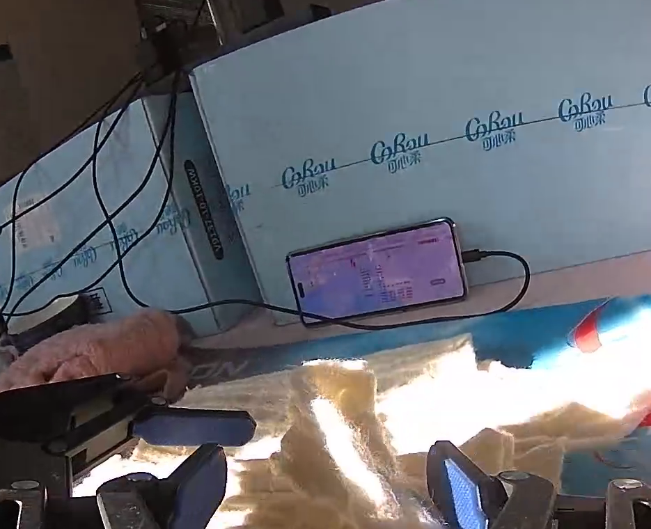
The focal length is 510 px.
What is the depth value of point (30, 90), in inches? Around 89.2 in
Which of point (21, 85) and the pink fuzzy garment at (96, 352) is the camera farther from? Point (21, 85)
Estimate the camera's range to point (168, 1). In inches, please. Around 133.3 in
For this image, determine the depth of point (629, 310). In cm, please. Around 31.3 cm
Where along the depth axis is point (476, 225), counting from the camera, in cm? Around 44.0 cm
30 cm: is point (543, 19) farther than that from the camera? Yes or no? Yes
